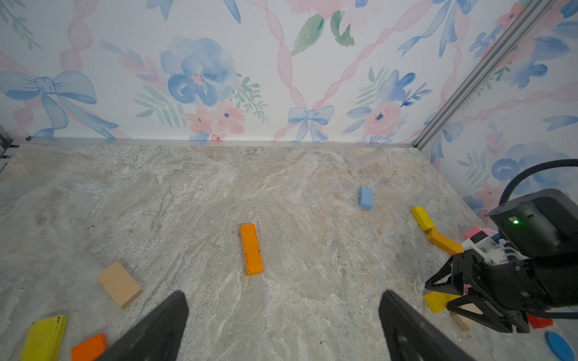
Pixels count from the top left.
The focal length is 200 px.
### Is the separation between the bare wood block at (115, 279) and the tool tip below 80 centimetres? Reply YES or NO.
YES

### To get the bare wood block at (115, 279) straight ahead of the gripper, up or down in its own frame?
down

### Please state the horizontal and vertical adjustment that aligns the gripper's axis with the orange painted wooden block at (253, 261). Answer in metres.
left 0.054 metres and down 0.182 metres

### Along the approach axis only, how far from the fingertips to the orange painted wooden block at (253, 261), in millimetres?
192 millimetres

